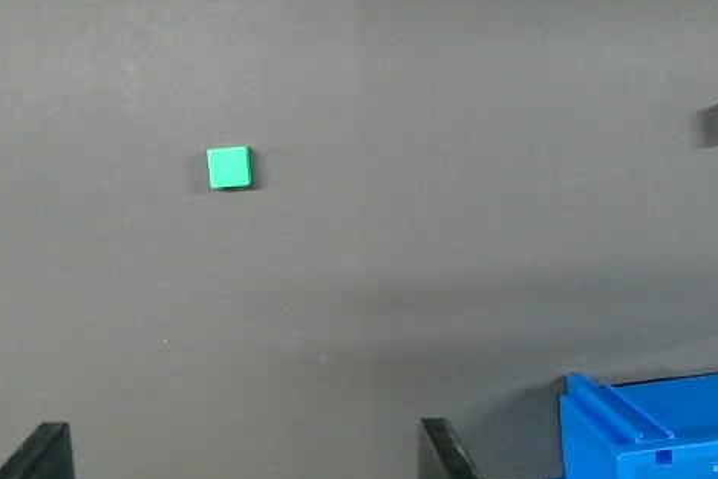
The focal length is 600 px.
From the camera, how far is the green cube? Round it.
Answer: about 21 inches
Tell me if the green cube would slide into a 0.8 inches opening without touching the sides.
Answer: no
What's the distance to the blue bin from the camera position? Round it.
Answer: about 18 inches
